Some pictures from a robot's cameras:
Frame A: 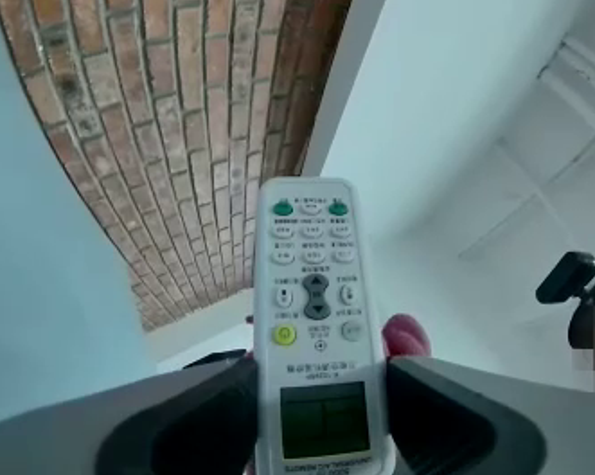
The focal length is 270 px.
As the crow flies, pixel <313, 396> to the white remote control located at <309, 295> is 34 mm.
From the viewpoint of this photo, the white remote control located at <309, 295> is 95 mm away.
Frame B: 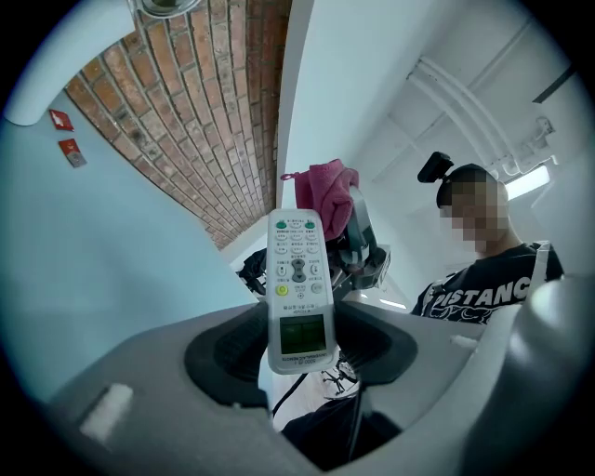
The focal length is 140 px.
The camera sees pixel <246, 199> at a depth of 1115 mm.
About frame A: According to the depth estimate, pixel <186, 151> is 658 mm from the camera.
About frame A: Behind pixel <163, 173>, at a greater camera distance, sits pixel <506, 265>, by 1373 mm.
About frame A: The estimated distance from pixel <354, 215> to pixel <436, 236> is 2783 mm.
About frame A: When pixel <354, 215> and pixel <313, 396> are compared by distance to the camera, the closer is pixel <313, 396>.
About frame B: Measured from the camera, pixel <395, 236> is 2227 mm away.
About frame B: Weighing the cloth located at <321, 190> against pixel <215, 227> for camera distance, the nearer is the cloth located at <321, 190>.
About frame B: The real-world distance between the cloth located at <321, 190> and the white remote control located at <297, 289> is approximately 85 mm.
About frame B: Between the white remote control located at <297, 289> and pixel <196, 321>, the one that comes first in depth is pixel <196, 321>.
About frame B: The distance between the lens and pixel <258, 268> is 2424 mm.
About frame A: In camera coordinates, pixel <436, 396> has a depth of 61 mm.
